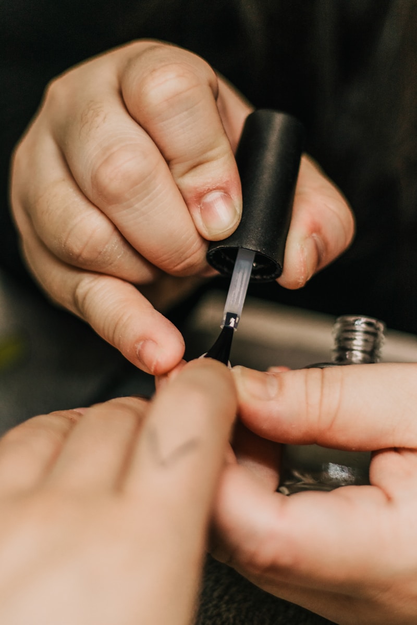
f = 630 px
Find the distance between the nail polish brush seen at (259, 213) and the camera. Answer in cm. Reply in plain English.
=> From where the picture was taken, the nail polish brush seen at (259, 213) is about 18.0 centimeters away.
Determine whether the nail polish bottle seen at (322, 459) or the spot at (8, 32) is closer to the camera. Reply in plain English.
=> Comparing the nail polish bottle seen at (322, 459) and the spot at (8, 32), the smaller distance from the camera belongs to the nail polish bottle seen at (322, 459).
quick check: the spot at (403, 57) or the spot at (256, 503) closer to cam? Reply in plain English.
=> Comparing how far the spot at (403, 57) and the spot at (256, 503) are from the camera, the nearer is the spot at (256, 503).
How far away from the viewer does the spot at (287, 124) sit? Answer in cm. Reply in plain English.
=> Relative to the camera, the spot at (287, 124) sits at a depth of 18.6 centimeters.
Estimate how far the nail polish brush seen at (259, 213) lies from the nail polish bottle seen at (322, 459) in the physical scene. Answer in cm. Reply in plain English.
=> Measured point to point, the nail polish bottle seen at (322, 459) and the nail polish brush seen at (259, 213) are 7.2 centimeters apart.
